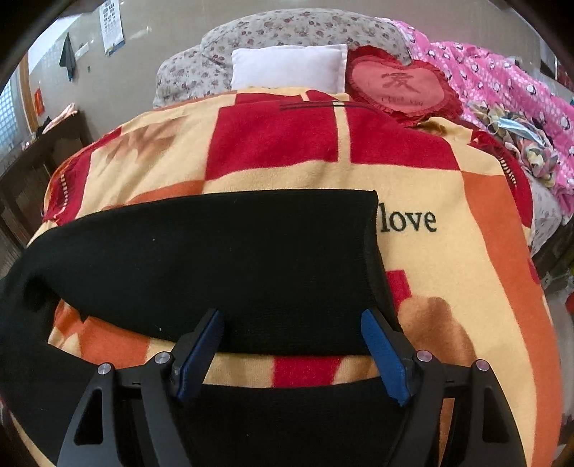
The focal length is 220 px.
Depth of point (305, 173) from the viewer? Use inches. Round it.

Approximately 7 inches.

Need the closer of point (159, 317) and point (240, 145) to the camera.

Point (159, 317).

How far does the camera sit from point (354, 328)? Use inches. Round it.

Approximately 4 inches.

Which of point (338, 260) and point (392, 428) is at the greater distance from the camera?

Point (338, 260).

